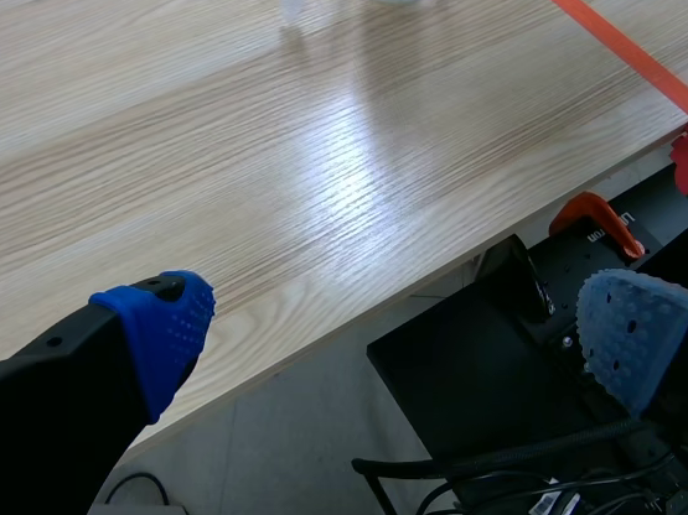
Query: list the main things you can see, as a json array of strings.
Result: ["wooden table", "strip of tape", "two gripper fingers", "black equipment", "cables", "grey floor"]
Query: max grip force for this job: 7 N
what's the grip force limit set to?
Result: 7 N
Query: Pick the nearer of the surface at (580, 4) and the surface at (625, 311).
Result: the surface at (625, 311)
Query: Which one's nearer, the spot at (589, 213) or the surface at (46, 113)?
Result: the surface at (46, 113)
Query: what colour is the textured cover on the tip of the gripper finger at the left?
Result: it's bright blue.
Query: So how far away from us is the surface at (662, 326) in this picture (centimetres)? Roughly is fine. Spell it out.
Result: nine centimetres
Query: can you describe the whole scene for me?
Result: the view looks down at a light wood-grain table with a bright reflection on it and a strip of coloured tape near one corner. two gripper fingers with rubbery covers reach in from the sides. past the table edge there's a grey floor and some black equipment with cables.
Query: Which lies at a shorter distance from the camera: the surface at (553, 31) or the surface at (538, 259)?
Result: the surface at (553, 31)
